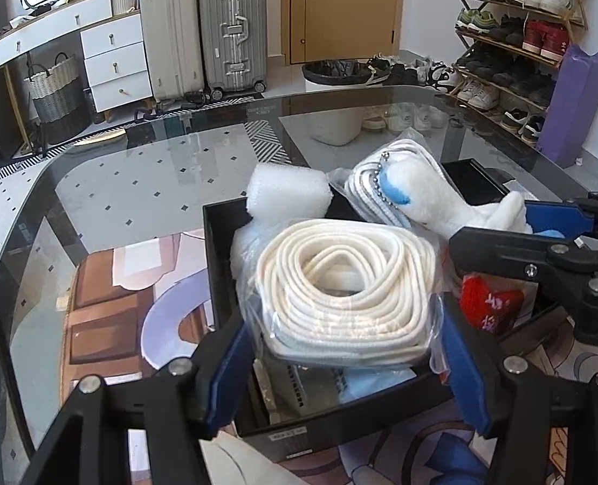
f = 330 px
**Question:** Which one is farther, camera-wise: point (204,443) or point (325,43)?
**Answer:** Point (325,43)

**Question:** At what distance from the camera does point (287,449) appear? Round it.
**Answer:** 12 cm

**Question:** how much further back is point (137,75) compared to point (558,371)
Round it.
**Answer:** 128 cm

